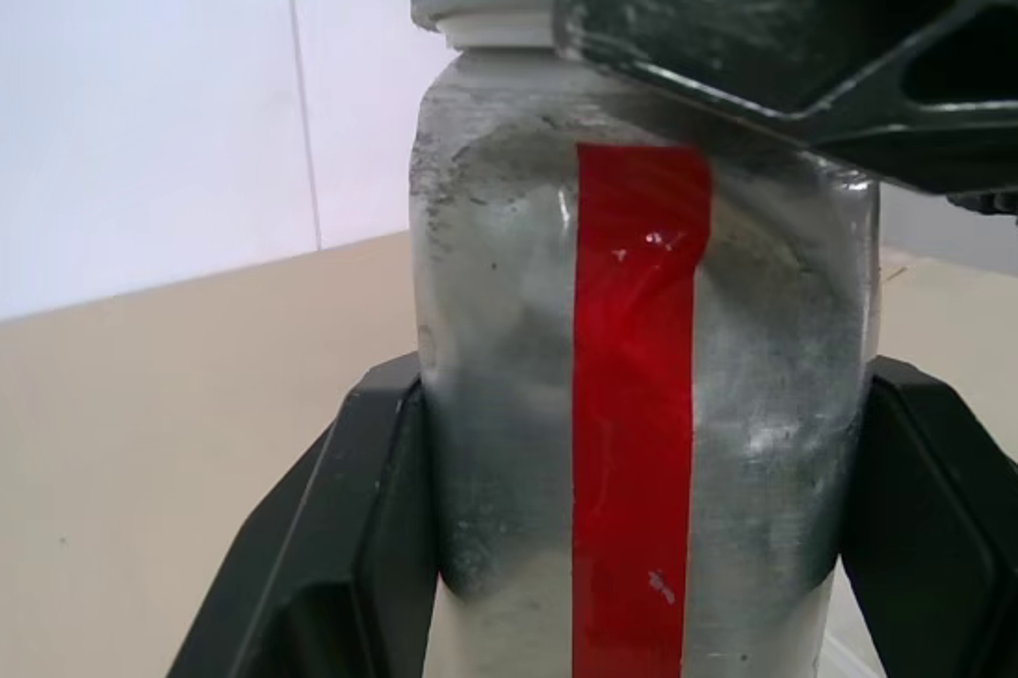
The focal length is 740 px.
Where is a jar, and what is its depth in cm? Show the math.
Position in the image: (634, 435)
Edge pixels: (418, 322), (872, 322)
Span in the image = 872 - 418 = 454 px
Physical span ~ 4.6 cm
Distance from the camera = focal length * physical span / span in the image = 740 * 4.6 / 454 = 7.5 cm
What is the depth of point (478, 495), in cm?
7.6
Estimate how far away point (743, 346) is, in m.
0.067
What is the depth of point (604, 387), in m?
0.068
